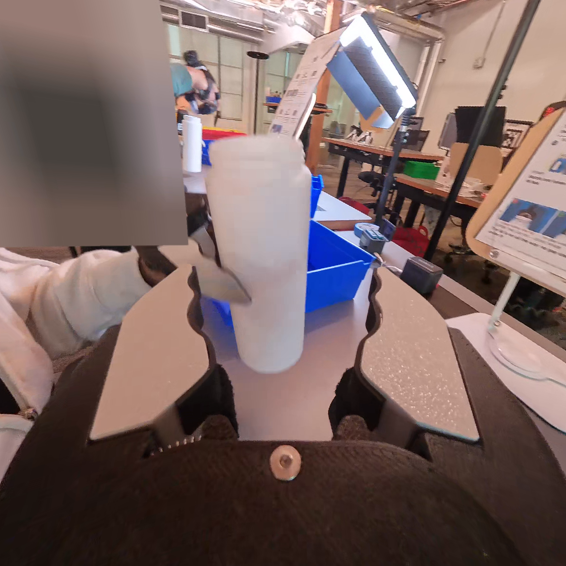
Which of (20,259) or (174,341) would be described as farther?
(20,259)

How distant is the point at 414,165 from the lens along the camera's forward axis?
2129 millimetres

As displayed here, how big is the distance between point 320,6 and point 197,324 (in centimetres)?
642.6

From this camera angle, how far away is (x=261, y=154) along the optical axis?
0.494 ft

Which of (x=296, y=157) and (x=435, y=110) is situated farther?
(x=435, y=110)

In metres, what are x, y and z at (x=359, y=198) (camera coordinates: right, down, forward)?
(1.200, -1.321, 4.099)

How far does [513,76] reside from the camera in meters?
3.736

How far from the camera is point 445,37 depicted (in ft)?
14.780

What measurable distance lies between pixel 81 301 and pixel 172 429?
32.7 centimetres

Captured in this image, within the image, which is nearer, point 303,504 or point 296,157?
point 303,504

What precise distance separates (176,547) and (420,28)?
20.801 ft

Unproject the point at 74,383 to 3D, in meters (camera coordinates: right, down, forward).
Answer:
(-0.054, 0.026, 0.069)

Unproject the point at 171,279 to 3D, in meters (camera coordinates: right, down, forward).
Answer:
(-0.046, -0.002, 0.110)

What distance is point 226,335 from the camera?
0.428 metres

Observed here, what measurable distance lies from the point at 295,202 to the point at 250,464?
15.0 centimetres

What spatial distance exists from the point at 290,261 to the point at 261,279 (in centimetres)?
2.5

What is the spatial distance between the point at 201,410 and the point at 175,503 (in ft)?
0.091

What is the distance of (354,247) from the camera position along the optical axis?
1.771ft

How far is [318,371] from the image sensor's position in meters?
0.388

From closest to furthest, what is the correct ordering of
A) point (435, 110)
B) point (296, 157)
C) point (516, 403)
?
point (516, 403) → point (296, 157) → point (435, 110)

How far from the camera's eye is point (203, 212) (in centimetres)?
25.8

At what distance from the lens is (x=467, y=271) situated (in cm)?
229.4

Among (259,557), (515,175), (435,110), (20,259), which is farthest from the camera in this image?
(435,110)
